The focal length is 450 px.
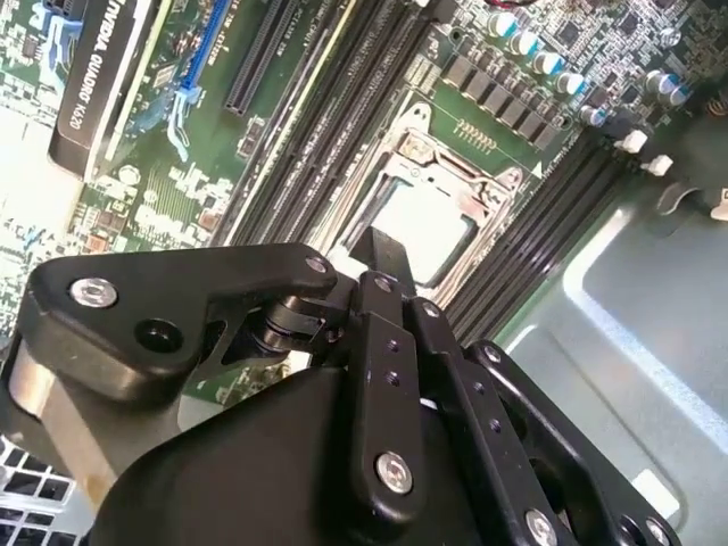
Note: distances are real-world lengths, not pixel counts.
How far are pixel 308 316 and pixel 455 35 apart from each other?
0.443ft

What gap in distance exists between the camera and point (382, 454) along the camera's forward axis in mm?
64

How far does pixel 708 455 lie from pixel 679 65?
163 millimetres

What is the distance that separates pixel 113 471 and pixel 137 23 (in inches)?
3.74

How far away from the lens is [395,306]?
11.3 centimetres

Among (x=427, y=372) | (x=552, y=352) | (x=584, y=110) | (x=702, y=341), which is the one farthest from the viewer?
(x=552, y=352)

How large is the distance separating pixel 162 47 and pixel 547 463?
0.133 meters

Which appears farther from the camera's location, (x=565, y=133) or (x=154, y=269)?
(x=565, y=133)

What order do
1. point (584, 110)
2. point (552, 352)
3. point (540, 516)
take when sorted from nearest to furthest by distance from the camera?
1. point (540, 516)
2. point (584, 110)
3. point (552, 352)

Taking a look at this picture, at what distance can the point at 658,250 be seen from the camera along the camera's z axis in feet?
0.688

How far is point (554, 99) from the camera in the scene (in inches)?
7.76

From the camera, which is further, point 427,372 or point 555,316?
point 555,316

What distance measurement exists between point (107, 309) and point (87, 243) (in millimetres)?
156

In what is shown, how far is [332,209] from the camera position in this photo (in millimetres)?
204

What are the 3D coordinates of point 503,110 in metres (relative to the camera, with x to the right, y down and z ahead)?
(0.059, -0.068, 0.190)

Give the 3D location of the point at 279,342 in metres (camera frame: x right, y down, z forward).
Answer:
(-0.020, 0.017, 0.107)

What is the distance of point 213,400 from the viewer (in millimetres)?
252

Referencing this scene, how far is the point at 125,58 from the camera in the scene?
0.341 ft

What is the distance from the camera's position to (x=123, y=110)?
0.109 meters

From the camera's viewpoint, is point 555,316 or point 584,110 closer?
point 584,110

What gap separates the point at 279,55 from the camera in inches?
6.74

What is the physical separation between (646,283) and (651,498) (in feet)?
0.304

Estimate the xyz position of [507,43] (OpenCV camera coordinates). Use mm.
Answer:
(59, -93, 182)
